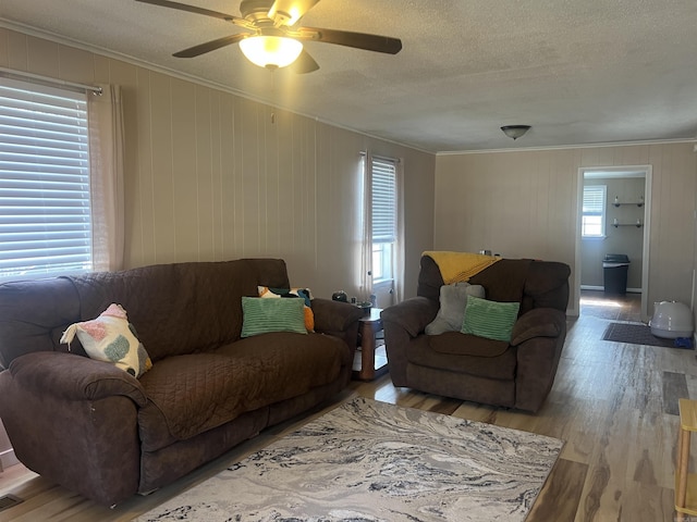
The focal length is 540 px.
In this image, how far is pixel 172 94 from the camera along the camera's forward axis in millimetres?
3752

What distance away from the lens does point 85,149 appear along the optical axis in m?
3.21

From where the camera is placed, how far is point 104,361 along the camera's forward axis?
2652 millimetres

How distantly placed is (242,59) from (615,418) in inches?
134

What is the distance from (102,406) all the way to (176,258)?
1.68m

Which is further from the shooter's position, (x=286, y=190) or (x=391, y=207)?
(x=391, y=207)

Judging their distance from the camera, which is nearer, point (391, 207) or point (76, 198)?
point (76, 198)

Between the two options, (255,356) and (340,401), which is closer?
(255,356)

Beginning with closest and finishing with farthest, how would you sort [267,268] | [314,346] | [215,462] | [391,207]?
[215,462], [314,346], [267,268], [391,207]

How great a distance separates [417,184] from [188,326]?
467 cm

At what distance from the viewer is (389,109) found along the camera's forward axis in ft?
15.9

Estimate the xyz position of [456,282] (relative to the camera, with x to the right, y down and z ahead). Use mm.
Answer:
(904, 177, 4496)

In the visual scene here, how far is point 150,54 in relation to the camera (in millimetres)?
3355

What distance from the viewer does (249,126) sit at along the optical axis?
4406 mm

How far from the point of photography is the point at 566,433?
3.36 metres

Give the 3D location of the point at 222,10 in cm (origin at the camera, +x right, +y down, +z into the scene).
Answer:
(-61, -122, 262)

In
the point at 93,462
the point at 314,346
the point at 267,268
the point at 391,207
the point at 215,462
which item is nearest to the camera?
the point at 93,462

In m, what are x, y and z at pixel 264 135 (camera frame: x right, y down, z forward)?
(-0.71, -1.07, 4.56)

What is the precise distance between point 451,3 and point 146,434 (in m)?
2.40

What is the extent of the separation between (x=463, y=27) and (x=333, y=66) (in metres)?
1.02

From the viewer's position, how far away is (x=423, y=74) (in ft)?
12.1

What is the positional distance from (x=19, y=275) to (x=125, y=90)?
1325mm

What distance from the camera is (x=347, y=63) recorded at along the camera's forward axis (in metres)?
3.46
